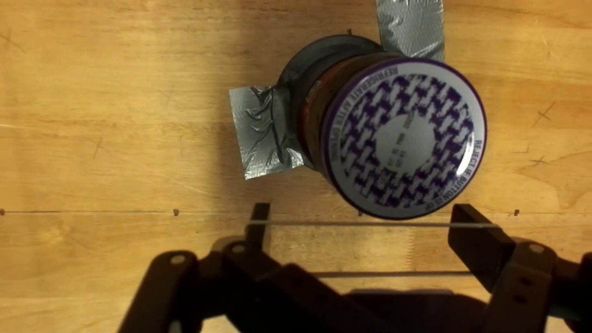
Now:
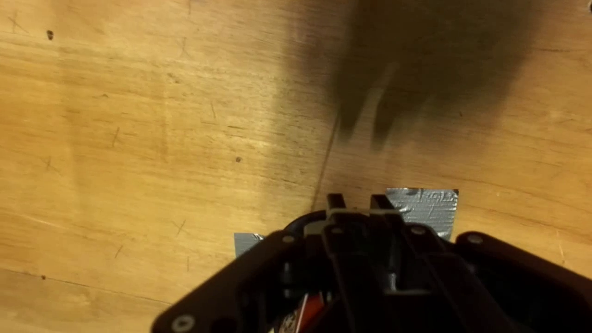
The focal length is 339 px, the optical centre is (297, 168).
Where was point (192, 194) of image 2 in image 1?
[179, 47]
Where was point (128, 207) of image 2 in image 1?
[107, 81]
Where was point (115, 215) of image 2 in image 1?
[91, 96]
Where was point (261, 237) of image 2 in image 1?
[259, 89]
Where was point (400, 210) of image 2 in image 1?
[393, 22]
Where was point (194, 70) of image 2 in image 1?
out of view
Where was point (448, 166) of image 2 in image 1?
out of view
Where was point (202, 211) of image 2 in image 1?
[191, 68]
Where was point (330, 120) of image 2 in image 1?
out of view
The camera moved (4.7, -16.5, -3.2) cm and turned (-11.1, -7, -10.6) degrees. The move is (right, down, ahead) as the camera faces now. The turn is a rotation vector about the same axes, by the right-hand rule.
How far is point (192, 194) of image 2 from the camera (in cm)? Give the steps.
Same point in image 1: (179, 47)
Lens distortion: small
With the camera's turn undone = (179, 47) rotated by (11.1, 7, 10.6) degrees = (246, -46)
Disparity in y = -46 - 194 = -240 px
Pixels from centre = -46 - 168 = -214 px
Depth = (focal length · move down - pixels from centre · move ahead) / disparity = (339 · (-16.5) - (-214) · (-3.2)) / (-240) = (-5593.5 - 684.8) / (-240) = -6278.3 / (-240) = 26.2 cm
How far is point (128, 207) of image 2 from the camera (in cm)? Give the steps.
Same point in image 1: (107, 81)
Lens distortion: small
With the camera's turn undone = (107, 81) rotated by (11.1, 7, 10.6) degrees = (171, -17)
Disparity in y = -17 - 207 = -224 px
Pixels from centre = -17 - 168 = -185 px
Depth = (focal length · move down - pixels from centre · move ahead) / disparity = (339 · (-16.5) - (-185) · (-3.2)) / (-224) = (-5593.5 - 592) / (-224) = -6185.5 / (-224) = 27.6 cm
